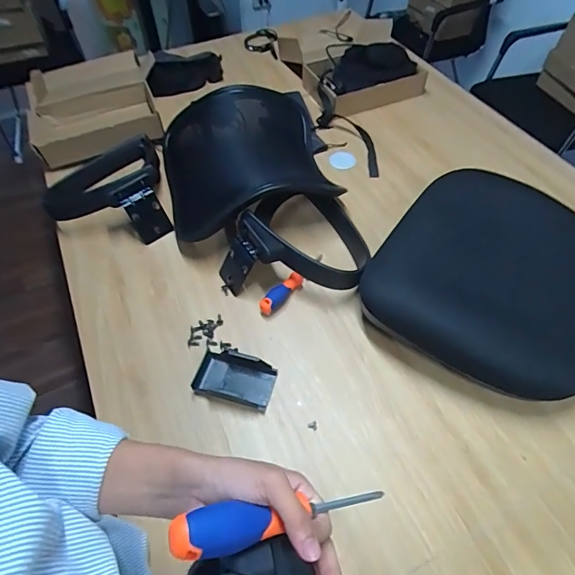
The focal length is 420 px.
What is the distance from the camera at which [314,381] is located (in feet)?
2.379

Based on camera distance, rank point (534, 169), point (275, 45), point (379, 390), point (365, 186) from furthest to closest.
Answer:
point (275, 45)
point (534, 169)
point (365, 186)
point (379, 390)

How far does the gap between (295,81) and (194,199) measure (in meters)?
0.596

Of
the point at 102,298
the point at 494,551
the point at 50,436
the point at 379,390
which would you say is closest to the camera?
the point at 50,436

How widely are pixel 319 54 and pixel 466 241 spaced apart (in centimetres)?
109.2

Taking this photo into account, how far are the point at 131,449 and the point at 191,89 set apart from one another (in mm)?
1277

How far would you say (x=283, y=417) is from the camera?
69.2 centimetres

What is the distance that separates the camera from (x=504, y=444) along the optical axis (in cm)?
65.6

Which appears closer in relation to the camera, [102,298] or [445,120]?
[102,298]

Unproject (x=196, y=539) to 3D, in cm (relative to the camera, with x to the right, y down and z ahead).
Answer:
(-6.1, 17.0, 28.0)

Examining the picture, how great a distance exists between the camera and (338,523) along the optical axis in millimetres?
599

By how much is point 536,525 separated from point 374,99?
3.665ft

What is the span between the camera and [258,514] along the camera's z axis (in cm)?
30.5

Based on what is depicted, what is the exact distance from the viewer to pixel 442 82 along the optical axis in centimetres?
127.5

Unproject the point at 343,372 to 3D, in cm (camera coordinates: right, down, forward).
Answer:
(9.8, 14.9, 73.1)

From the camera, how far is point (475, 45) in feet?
7.567

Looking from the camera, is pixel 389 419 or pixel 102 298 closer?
pixel 389 419

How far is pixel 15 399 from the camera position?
376mm

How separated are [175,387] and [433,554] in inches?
18.35

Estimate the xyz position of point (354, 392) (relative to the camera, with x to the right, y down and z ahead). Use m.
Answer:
(0.114, 0.179, 0.714)

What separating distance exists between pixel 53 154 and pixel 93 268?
39.0 cm

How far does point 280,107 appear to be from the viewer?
1.138 meters

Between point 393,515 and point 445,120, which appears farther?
point 445,120
